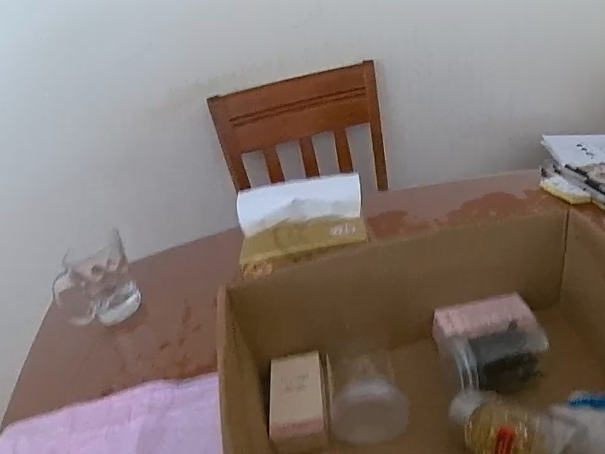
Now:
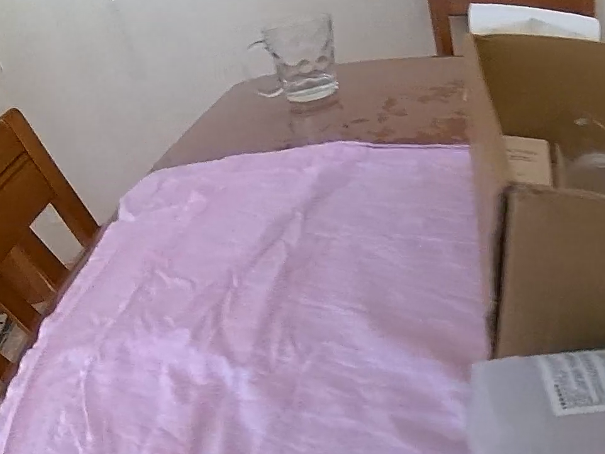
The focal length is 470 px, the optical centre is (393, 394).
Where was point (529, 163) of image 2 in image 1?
[302, 394]
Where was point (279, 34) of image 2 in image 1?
[78, 268]
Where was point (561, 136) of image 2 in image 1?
[329, 347]
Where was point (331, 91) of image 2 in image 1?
[137, 305]
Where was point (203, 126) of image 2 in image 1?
[36, 363]
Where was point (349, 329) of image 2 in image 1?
out of view
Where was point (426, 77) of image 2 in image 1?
[217, 268]
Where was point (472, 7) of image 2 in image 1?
[239, 201]
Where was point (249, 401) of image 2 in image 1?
out of view
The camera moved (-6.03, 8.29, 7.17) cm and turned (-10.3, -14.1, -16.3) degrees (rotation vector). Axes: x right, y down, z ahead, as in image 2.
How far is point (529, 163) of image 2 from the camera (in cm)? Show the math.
In image 1: (302, 394)
Lens distortion: too large to triangulate
Depth ≈ 27.2 cm
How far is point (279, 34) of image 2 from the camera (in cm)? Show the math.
In image 1: (78, 268)
Lens distortion: too large to triangulate
Depth ≈ 38.2 cm
